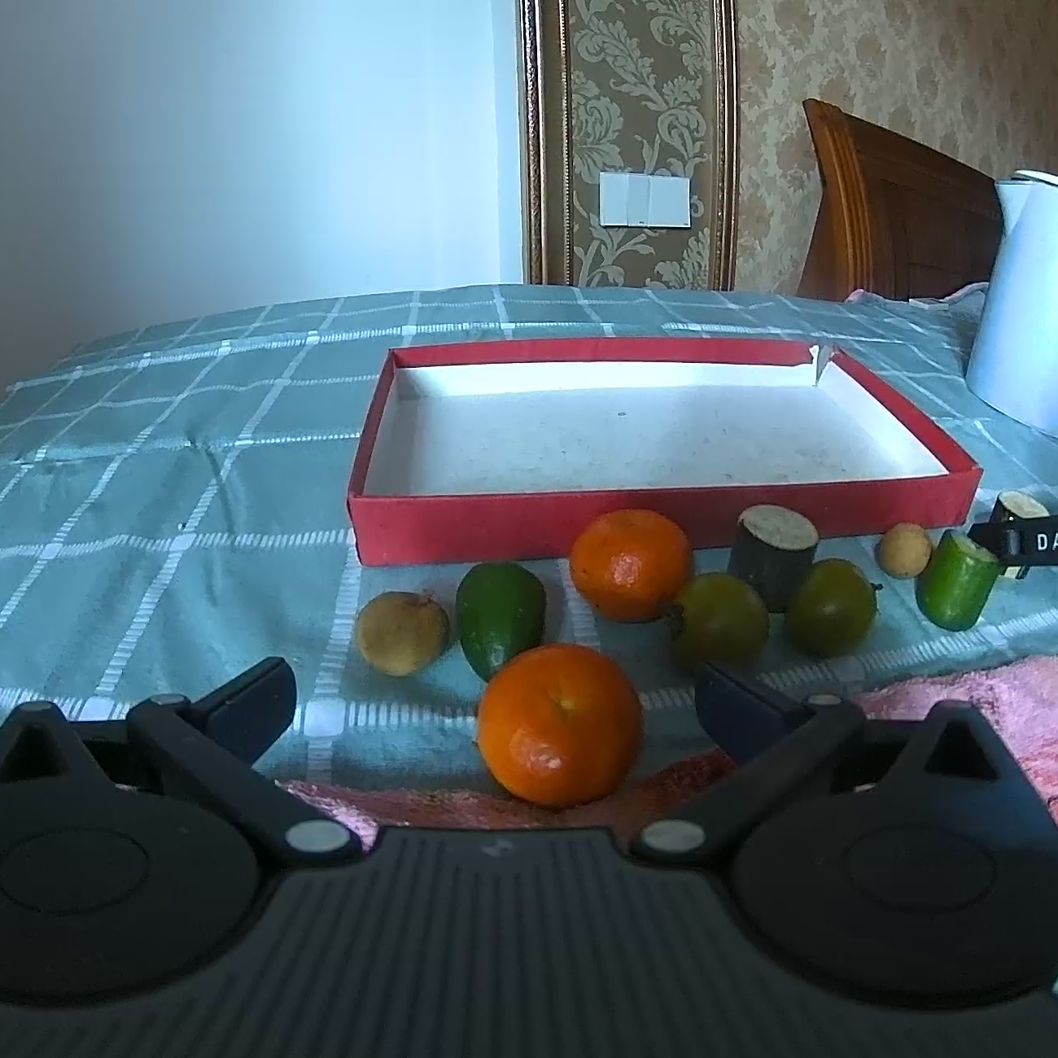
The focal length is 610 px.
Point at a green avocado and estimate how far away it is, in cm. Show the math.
Pixel: (499, 619)
Edge pixels: (457, 641), (541, 581)
Apparent size = sqrt((541 - 457)^2 + (641 - 581)^2) = 103 px
Real size ≈ 3.4 cm
Depth = focal length * real size / apparent size = 610 * 3.4 / 103 = 20.1 cm
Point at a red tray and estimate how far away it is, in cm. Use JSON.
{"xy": [513, 524], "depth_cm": 23.6}
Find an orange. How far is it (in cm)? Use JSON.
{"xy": [558, 725], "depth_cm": 14.3}
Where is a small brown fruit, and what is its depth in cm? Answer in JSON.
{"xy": [906, 550], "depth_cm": 22.1}
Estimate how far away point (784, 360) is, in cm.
40.1
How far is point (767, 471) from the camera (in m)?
0.309
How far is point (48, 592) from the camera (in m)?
0.235
